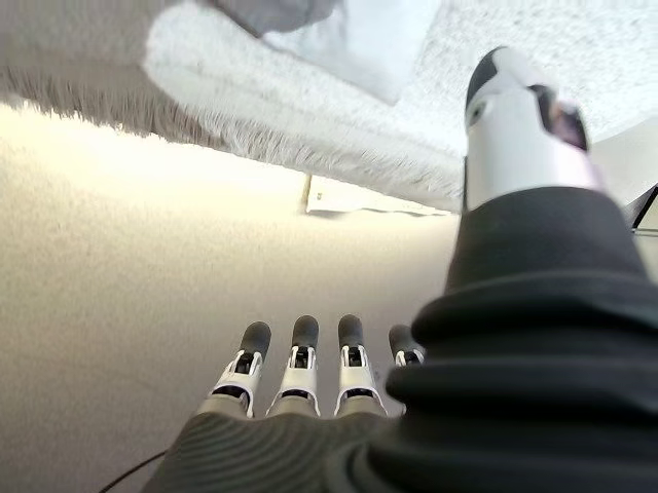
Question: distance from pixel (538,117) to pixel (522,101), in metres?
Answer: Around 0.006 metres, point to point.

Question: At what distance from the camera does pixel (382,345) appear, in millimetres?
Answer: Depth: 1004 millimetres.

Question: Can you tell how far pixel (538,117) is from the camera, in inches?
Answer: 2.5 inches or so.

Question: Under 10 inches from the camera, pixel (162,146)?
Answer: No

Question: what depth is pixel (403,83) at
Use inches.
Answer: 8.6 inches from the camera.

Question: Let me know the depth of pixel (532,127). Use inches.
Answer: I'd say 2.5 inches.

